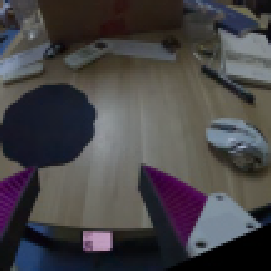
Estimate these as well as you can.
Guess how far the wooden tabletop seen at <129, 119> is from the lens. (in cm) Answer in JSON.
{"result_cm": 39.9}

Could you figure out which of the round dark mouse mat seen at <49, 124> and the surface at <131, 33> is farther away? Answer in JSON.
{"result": "surface at <131, 33>"}

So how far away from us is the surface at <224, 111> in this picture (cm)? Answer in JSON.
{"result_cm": 39.9}

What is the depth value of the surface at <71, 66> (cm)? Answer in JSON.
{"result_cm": 49.2}

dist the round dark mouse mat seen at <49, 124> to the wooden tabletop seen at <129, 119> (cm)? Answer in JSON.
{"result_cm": 15.2}

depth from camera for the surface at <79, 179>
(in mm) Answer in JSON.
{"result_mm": 327}

